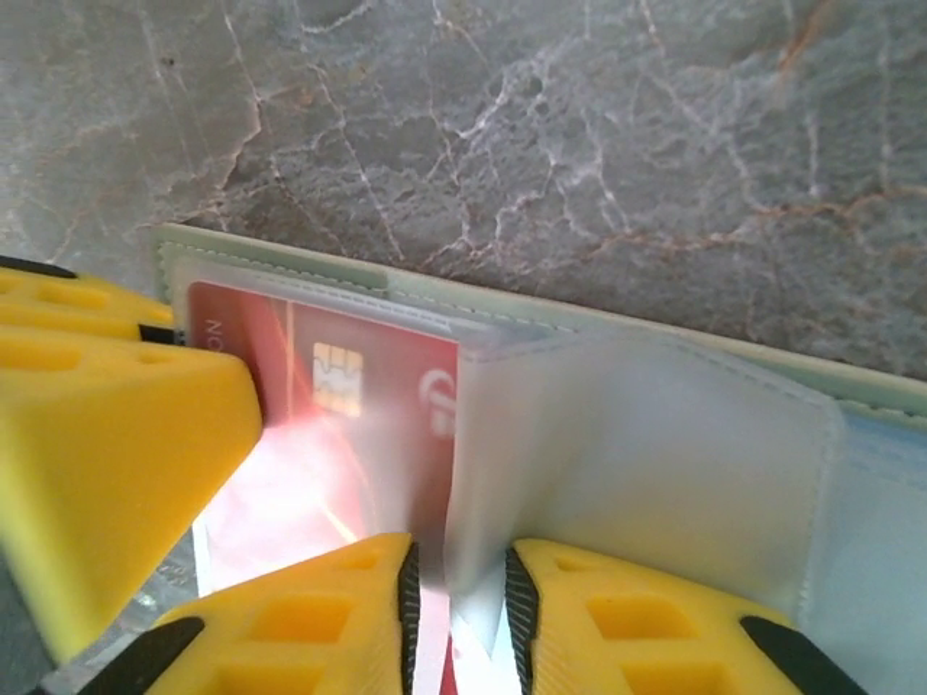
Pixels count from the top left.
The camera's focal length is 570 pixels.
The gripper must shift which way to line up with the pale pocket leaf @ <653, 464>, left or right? That's right.
